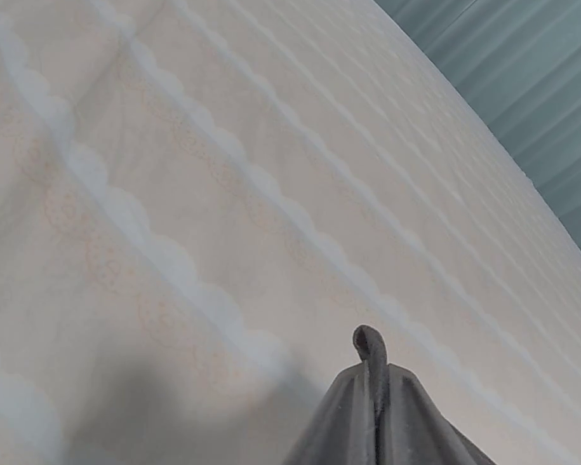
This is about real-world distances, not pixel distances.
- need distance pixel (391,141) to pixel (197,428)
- Approx. 0.32 m
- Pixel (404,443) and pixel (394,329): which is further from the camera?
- Pixel (394,329)
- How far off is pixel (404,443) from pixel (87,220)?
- Approx. 0.14 m
